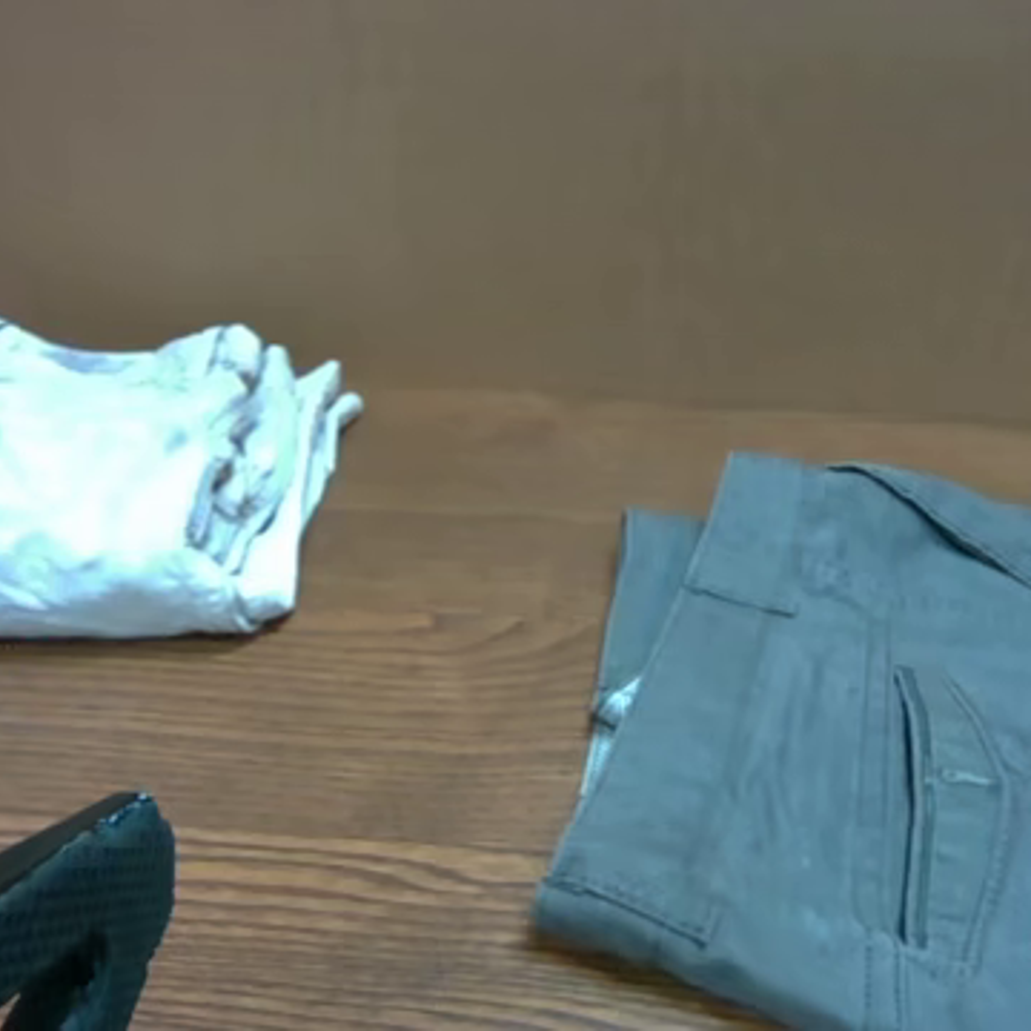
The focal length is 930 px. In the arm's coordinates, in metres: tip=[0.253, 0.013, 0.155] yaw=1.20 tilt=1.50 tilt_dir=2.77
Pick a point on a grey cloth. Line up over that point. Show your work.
Grey cloth: pixel (923, 668)
Where the gripper would land: below the image
Gap right in the image ≈ 0.131 m
Gap up in the image ≈ 0.227 m
Image right, in the arm's axes = (cos(yaw), sin(yaw)) = (cos(1.20), sin(1.20)) = (0.362, 0.932)
Image up, in the arm's axes = (-sin(yaw), cos(yaw)) = (-0.932, 0.362)
Move = gap right * image right + gap up * image up = 0.131 * (0.362, 0.932) + 0.227 * (-0.932, 0.362) = (-0.164, 0.204) m
Goal = tip + move = (0.253, 0.013) + (-0.164, 0.204) = (0.089, 0.217) m
Length of the move = sqrt((-0.164)^2 + 0.204^2) = 0.262 m
Lined up already (within 0.02 m)? 0.262 >= 0.02, so no
